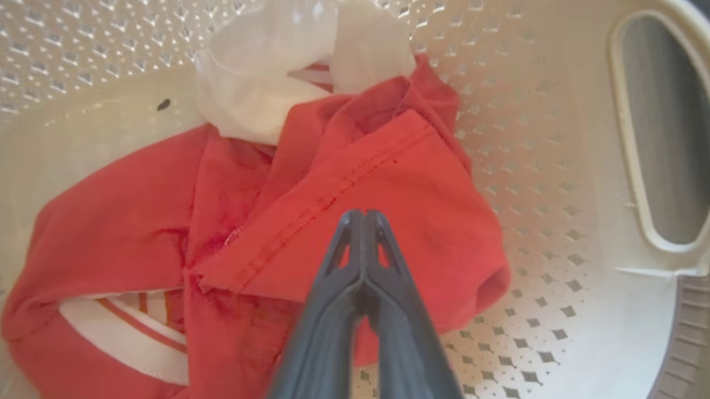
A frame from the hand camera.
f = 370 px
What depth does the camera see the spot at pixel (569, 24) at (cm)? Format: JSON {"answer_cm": 13.8}
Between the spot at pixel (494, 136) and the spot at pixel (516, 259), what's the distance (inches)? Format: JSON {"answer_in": 2.8}
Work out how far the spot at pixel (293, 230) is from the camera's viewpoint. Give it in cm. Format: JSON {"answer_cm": 17.3}
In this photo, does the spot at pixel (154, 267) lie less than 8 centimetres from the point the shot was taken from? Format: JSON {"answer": false}
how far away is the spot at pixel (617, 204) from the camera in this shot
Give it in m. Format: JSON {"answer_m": 0.150}
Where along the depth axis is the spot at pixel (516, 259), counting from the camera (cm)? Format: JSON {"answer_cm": 20.1}
